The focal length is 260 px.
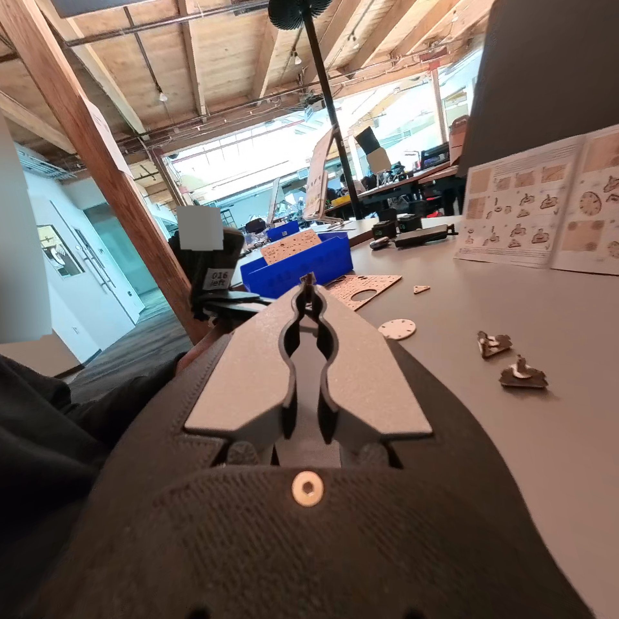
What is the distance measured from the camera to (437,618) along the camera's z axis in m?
0.037

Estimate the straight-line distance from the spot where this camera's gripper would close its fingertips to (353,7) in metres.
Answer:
5.974

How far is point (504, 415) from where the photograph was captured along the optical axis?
207mm

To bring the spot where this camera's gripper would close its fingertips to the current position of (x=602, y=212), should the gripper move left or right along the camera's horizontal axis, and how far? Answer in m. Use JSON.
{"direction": "right", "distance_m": 0.358}

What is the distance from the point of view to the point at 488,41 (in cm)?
46.6

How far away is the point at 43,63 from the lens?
1427mm

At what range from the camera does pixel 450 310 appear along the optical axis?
0.369 metres

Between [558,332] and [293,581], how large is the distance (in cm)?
33.9

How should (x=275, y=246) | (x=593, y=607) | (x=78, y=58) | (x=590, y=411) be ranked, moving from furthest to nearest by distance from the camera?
(x=78, y=58) → (x=275, y=246) → (x=590, y=411) → (x=593, y=607)

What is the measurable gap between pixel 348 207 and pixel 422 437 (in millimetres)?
4902

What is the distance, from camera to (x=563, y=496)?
15.2 centimetres

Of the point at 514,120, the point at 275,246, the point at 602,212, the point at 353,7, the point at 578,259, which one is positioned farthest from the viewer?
the point at 353,7

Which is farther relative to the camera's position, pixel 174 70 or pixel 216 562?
pixel 174 70

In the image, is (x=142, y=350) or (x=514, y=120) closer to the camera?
(x=514, y=120)

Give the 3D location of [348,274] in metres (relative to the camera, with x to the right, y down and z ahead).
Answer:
(0.103, -0.094, 0.695)

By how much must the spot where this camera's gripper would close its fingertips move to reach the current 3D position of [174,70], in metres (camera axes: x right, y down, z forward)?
(-2.104, -3.719, 3.897)

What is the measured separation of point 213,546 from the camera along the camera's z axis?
0.043m

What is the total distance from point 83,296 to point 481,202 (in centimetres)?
523.9

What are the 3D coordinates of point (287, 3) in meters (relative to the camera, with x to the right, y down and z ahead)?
(-0.123, -1.703, 1.443)

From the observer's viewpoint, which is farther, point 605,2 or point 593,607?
point 605,2

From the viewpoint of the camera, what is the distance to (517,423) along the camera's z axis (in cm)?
19.8

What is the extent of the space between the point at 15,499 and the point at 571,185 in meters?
0.660

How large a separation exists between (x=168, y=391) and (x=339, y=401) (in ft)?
0.160

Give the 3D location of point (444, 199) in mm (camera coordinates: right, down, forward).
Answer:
(1314, -1069, 2530)

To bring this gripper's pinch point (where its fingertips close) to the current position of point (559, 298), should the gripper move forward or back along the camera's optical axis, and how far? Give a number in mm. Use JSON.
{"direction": "forward", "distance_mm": 157}

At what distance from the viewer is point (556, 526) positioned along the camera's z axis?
14.2 centimetres

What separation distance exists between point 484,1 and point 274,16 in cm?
651.4
